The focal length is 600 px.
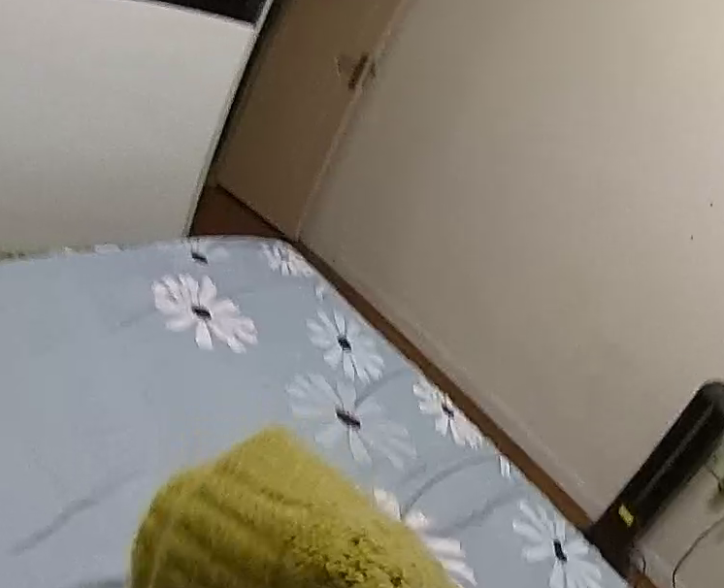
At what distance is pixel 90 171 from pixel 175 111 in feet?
0.916

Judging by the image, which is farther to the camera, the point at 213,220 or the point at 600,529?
the point at 213,220

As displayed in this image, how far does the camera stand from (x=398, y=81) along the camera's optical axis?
8.746 feet

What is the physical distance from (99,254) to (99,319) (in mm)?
257

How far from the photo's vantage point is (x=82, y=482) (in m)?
0.687

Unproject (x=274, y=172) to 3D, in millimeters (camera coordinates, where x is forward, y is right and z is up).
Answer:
(3218, -472, 678)

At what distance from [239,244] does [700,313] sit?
4.795 feet

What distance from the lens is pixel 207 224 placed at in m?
3.033

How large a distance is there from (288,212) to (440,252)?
3.197ft

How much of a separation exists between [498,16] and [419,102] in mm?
533

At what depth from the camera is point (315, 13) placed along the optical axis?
9.874 feet

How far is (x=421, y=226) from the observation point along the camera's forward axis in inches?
101.78

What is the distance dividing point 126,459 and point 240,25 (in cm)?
125.5

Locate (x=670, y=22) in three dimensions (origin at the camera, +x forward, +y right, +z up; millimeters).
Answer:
(1826, 1079, 1058)

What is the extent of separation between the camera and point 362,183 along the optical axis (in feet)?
9.245

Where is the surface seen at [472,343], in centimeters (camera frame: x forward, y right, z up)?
(241.1, 44.8, -19.8)

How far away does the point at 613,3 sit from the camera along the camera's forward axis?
77.66 inches

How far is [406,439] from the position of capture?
104.0 centimetres

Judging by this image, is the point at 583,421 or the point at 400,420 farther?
the point at 583,421

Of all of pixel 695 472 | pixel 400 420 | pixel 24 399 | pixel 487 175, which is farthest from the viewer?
pixel 487 175

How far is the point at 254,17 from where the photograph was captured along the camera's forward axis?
1.596 meters

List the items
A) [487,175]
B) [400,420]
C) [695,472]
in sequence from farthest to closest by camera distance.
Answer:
[487,175]
[695,472]
[400,420]

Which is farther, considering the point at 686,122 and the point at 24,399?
the point at 686,122
